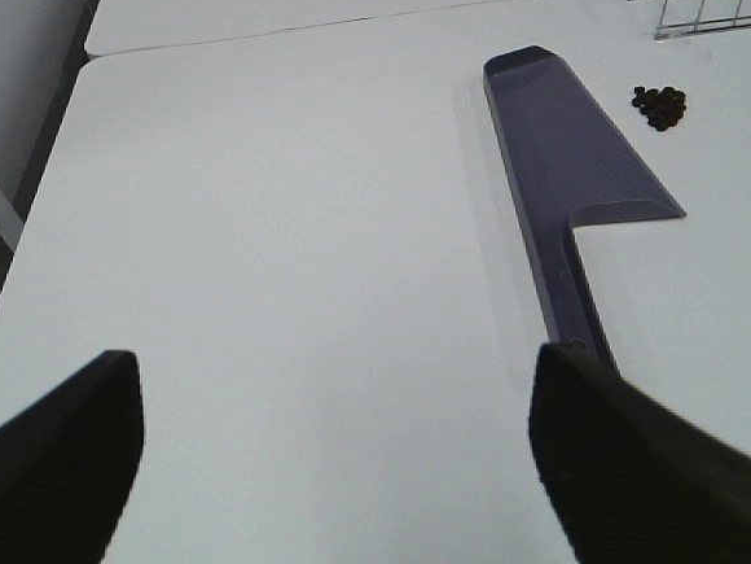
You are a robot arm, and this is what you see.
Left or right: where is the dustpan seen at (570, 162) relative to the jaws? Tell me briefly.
Confirmed: right.
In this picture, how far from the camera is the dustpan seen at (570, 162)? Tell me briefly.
50.7 centimetres or so.
